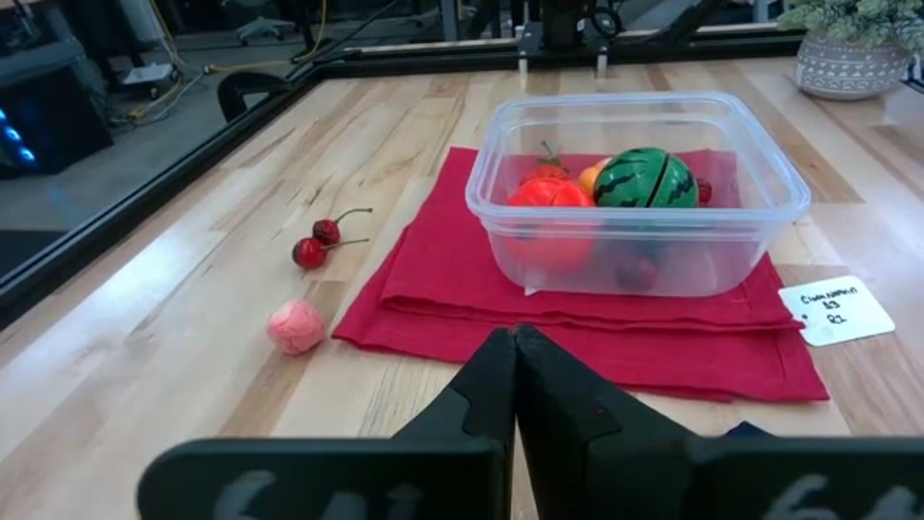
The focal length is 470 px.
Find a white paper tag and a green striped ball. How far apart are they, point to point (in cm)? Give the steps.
White paper tag: pixel (836, 309), depth ≈ 25.1 cm
Green striped ball: pixel (646, 179), depth ≈ 26.8 cm
Difference across the image ≈ 12.2 cm
Depth difference = 26.8 − 25.1 = 1.7 cm
Straight-line distance = √(difference across the image² + depth difference²) = √(12.2² + 1.7²) = 12.3 cm
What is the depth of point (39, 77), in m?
2.489
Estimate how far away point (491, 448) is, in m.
0.036
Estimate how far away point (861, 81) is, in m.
0.462
